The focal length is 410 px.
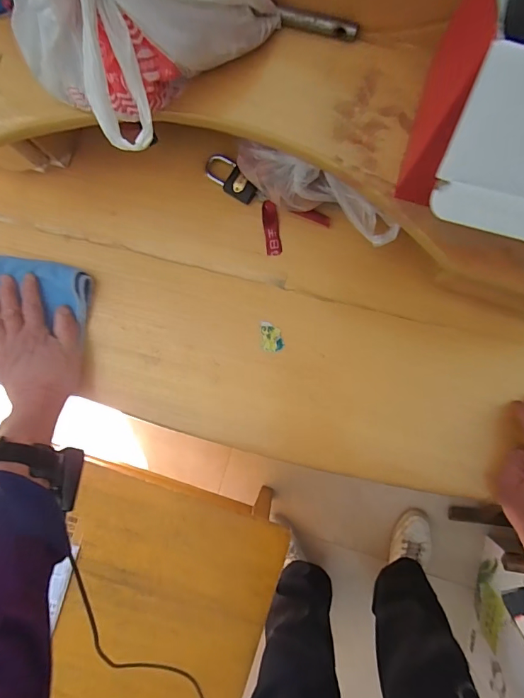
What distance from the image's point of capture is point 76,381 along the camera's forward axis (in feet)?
1.610

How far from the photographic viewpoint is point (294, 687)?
2.188 feet

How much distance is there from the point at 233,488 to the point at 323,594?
361 mm

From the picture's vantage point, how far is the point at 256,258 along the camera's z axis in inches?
20.00

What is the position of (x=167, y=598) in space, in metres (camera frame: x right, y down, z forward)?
(-0.189, 0.500, 0.828)

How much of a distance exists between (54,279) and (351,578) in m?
1.109

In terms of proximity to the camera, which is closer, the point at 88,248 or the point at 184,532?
the point at 88,248

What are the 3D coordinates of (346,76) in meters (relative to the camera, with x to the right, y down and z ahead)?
(0.078, -0.250, 0.379)

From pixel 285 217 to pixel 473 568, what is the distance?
114.9 cm

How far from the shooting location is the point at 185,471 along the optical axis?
1.191 metres

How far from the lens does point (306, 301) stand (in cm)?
49.8

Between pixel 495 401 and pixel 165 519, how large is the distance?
65.1 centimetres

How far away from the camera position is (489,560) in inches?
44.32

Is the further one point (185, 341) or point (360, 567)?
point (360, 567)

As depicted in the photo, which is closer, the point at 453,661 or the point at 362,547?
the point at 453,661

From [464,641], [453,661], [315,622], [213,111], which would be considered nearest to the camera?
[213,111]

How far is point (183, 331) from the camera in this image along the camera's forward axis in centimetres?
50.8

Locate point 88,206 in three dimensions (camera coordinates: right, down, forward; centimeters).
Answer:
(-22.6, -18.5, 53.7)

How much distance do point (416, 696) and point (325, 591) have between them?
417 mm

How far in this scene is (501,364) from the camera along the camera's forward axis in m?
0.484

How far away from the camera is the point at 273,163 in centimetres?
43.6

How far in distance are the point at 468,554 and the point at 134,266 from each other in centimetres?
118.3

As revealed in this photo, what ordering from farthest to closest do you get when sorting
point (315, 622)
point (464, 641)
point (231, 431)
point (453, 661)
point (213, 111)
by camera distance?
1. point (464, 641)
2. point (315, 622)
3. point (453, 661)
4. point (231, 431)
5. point (213, 111)
